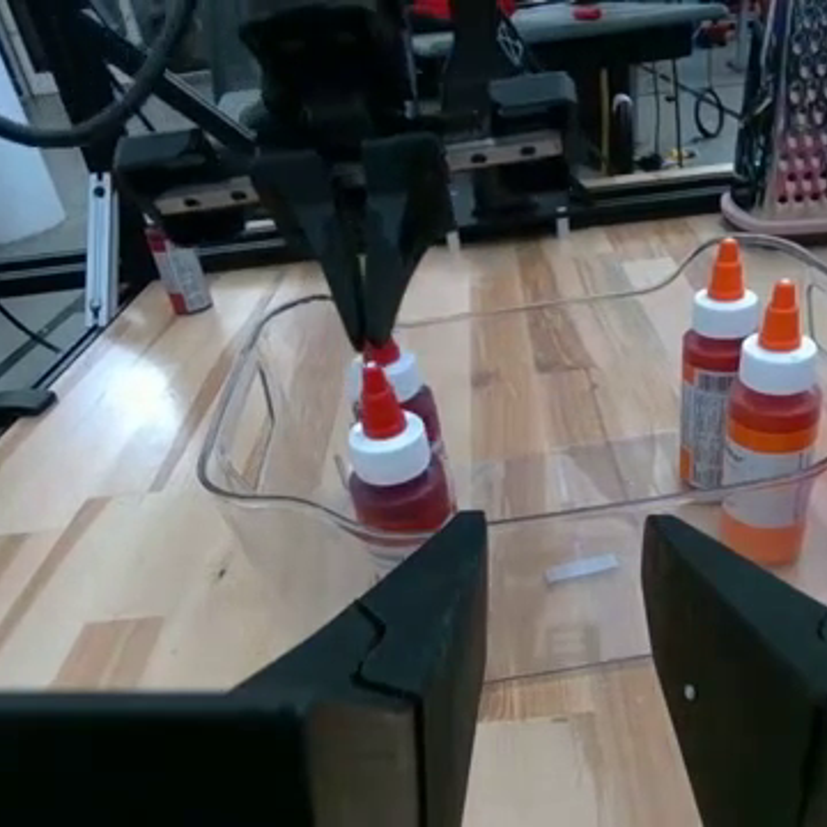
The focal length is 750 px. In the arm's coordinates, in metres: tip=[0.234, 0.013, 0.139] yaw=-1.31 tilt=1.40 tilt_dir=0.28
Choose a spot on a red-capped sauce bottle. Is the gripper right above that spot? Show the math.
Red-capped sauce bottle: at (396, 472)
Going straight down, the gripper lands: below the image
Offset right in the image ≈ -0.053 m
Offset up in the image ≈ 0.124 m
Image right, in the arm's axes = (cos(yaw), sin(yaw)) = (cos(-1.31), sin(-1.31)) = (0.258, -0.966)
Image up, in the arm's axes = (-sin(yaw), cos(yaw)) = (0.966, 0.258)
Move = offset right × image right + offset up × image up = -0.053 × (0.258, -0.966) + 0.124 × (0.966, 0.258) = (0.106, 0.083) m
Target = tip + move = (0.234, 0.013) + (0.106, 0.083) = (0.340, 0.096) m
Distance to move = √(0.106² + 0.083²) = 0.135 m
Lined up (within 0.02 m)? 0.135 ≥ 0.02, so no
